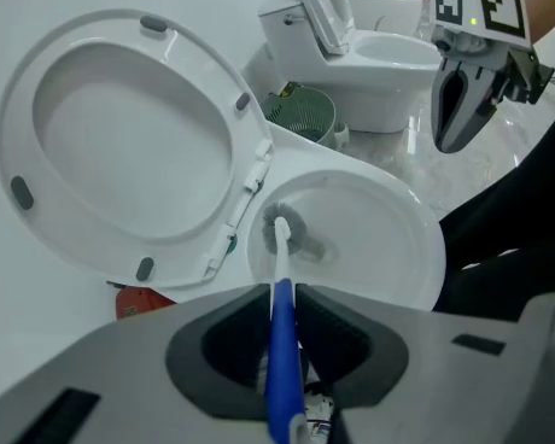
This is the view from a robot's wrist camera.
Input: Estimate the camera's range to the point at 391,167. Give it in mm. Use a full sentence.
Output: From where the picture was taken, the point at 391,167 is about 723 millimeters away.
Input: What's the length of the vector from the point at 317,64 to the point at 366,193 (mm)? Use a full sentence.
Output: As the crow flies, the point at 317,64 to the point at 366,193 is 532 millimeters.
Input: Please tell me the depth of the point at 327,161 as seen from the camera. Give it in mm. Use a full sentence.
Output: Along the camera's viewing axis, the point at 327,161 is 376 millimeters out.
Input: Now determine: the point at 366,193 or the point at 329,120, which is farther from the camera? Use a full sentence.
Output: Of the pair the point at 366,193 and the point at 329,120, the one farther out is the point at 329,120.
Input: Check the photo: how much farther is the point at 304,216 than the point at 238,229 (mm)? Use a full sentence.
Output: Along the optical axis, the point at 304,216 is offset behind the point at 238,229 by 108 millimeters.
